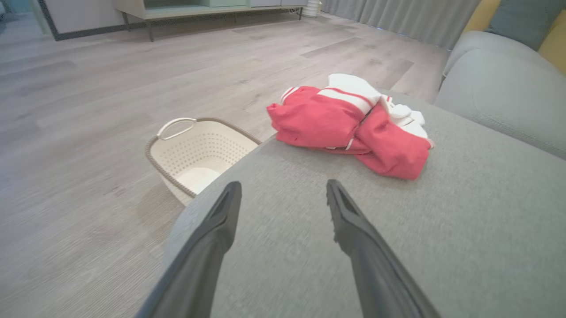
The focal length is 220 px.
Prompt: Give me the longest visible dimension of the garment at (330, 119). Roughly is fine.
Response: 195 millimetres

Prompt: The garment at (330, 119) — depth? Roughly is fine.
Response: 225 millimetres

